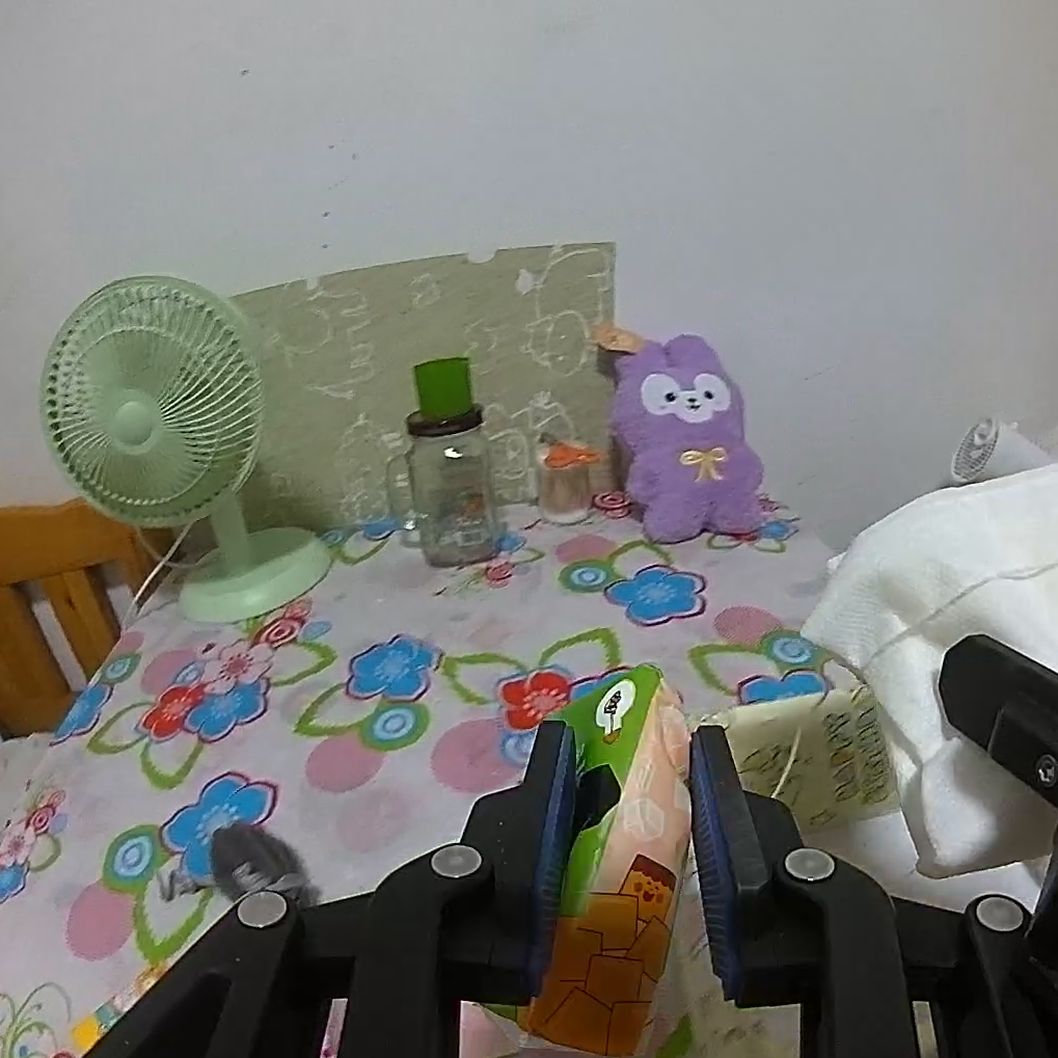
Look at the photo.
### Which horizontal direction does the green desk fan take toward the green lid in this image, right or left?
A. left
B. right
B

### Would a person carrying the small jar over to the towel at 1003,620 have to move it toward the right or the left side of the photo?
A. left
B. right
B

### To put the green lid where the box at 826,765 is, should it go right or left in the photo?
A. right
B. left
A

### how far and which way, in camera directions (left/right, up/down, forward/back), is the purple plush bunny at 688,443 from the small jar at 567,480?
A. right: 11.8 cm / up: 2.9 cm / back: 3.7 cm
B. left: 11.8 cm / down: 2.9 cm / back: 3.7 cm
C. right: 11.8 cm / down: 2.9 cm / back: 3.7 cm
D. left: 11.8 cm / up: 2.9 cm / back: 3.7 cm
A

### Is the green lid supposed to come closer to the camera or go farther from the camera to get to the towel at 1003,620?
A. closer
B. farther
A

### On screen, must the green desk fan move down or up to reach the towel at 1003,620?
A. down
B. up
A

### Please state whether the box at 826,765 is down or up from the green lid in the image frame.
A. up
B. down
B

